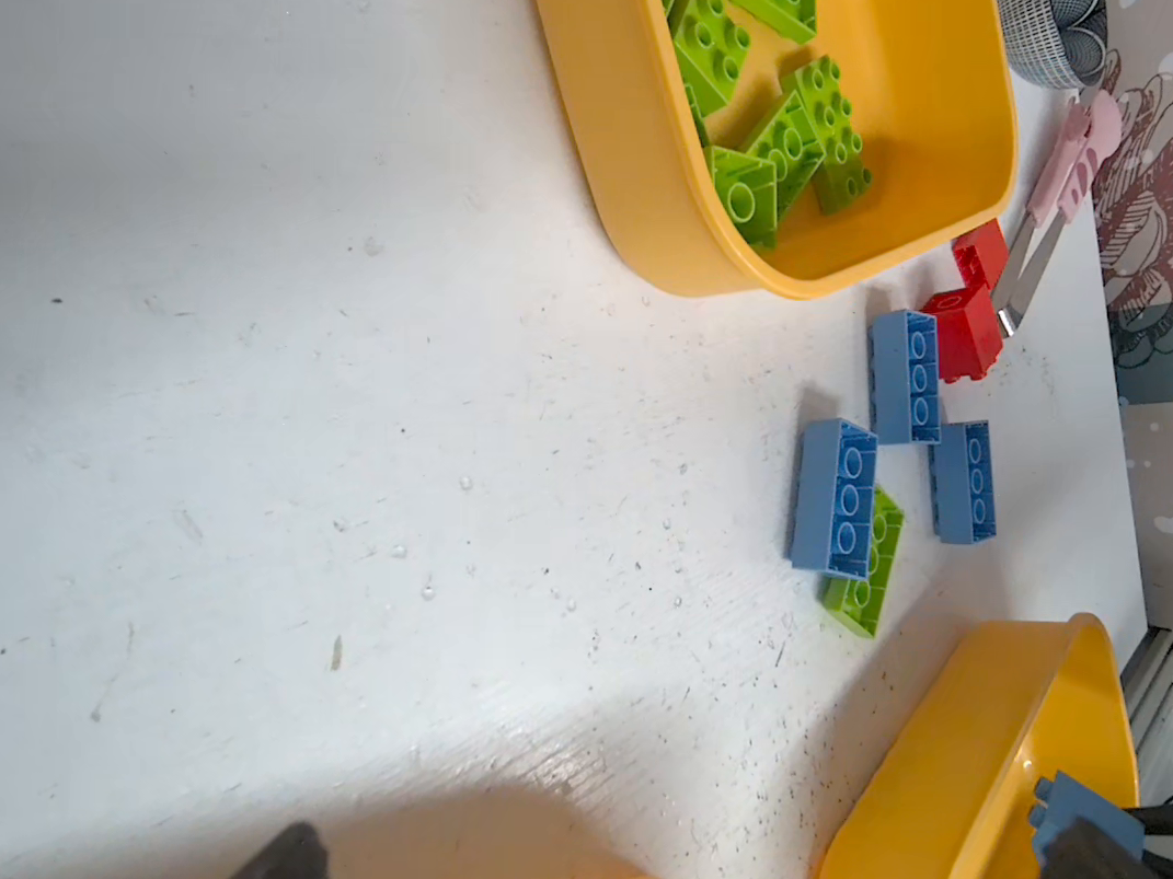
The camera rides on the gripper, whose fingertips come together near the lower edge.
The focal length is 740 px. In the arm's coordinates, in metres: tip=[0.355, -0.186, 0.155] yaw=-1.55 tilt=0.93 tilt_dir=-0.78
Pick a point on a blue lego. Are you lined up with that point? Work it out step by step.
Blue lego: pixel (832, 516)
Where the gripper would land, going straight down: (310, 696)
Offset right in the image ≈ 0.210 m
Offset up in the image ≈ 0.047 m
Image right, in the arm's axes = (cos(yaw), sin(yaw)) = (cos(-1.55), sin(-1.55)) = (0.021, -1.000)
Image up, in the arm's axes = (-sin(yaw), cos(yaw)) = (1.000, 0.021)
Move = offset right × image right + offset up × image up = 0.210 × (0.021, -1.000) + 0.047 × (1.000, 0.021) = (0.051, -0.209) m
Goal = tip + move = (0.355, -0.186) + (0.051, -0.209) = (0.406, -0.395) m
Length of the move = √(0.051² + (-0.209)²) = 0.215 m
Lined up (within 0.02 m)? 0.215 ≥ 0.02, so no
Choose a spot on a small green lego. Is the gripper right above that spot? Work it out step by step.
Small green lego: pixel (708, 36)
Where the gripper would land, going straight down: (310, 696)
Offset right in the image ≈ 0.116 m
Offset up in the image ≈ 0.212 m
Image right, in the arm's axes = (cos(yaw), sin(yaw)) = (cos(-1.55), sin(-1.55)) = (0.021, -1.000)
Image up, in the arm's axes = (-sin(yaw), cos(yaw)) = (1.000, 0.021)
Move = offset right × image right + offset up × image up = 0.116 × (0.021, -1.000) + 0.212 × (1.000, 0.021) = (0.214, -0.112) m
Goal = tip + move = (0.355, -0.186) + (0.214, -0.112) = (0.569, -0.298) m
Length of the move = √(0.214² + (-0.112)²) = 0.242 m
Lined up (within 0.02 m)? 0.242 ≥ 0.02, so no
